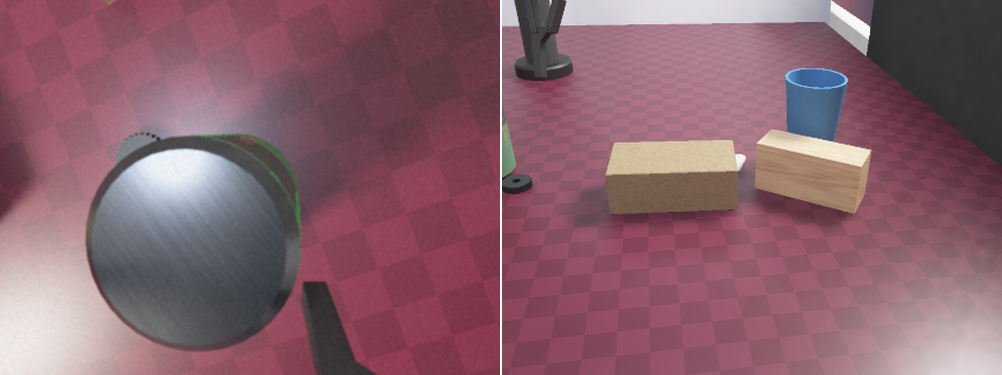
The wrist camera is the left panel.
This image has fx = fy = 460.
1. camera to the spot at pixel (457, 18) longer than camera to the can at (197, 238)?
yep
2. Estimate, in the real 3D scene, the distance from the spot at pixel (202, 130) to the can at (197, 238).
roughly 0.128 meters
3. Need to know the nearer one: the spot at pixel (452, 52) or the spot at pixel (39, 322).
the spot at pixel (452, 52)
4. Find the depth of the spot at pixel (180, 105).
roughly 0.251 meters
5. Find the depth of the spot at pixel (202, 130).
roughly 0.252 meters
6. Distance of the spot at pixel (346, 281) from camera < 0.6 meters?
yep
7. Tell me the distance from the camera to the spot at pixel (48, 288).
roughly 0.273 meters
